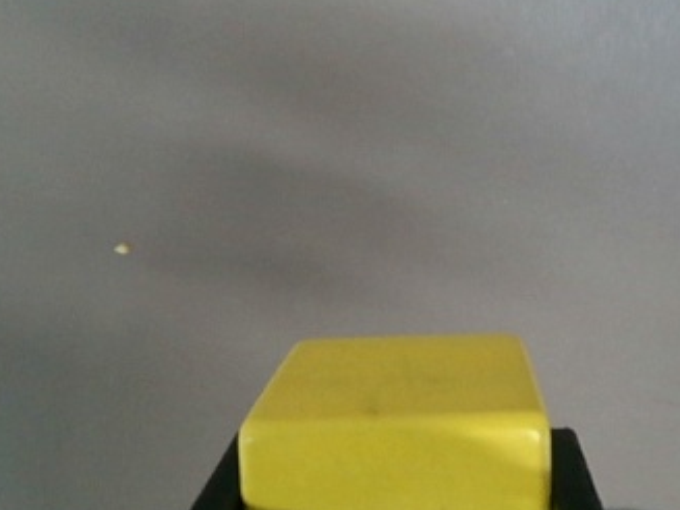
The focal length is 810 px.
I wonder if point (562, 376) is further away from the camera than point (42, 482).
A) No B) Yes
-> A
Does the camera see point (434, 415) from a shorter distance than point (409, 36)?
A) No B) Yes
-> B
How far from the camera would you say point (173, 272) is?
A) 116 cm B) 67 cm C) 22 cm D) 38 cm
-> D
I'm trying to figure out if point (32, 394) or point (554, 125) is closer to the camera. Which?
A) point (32, 394) B) point (554, 125)
-> B
Point (434, 415) from point (173, 272), distance?
A) 124 cm B) 45 cm C) 74 cm D) 27 cm
-> D
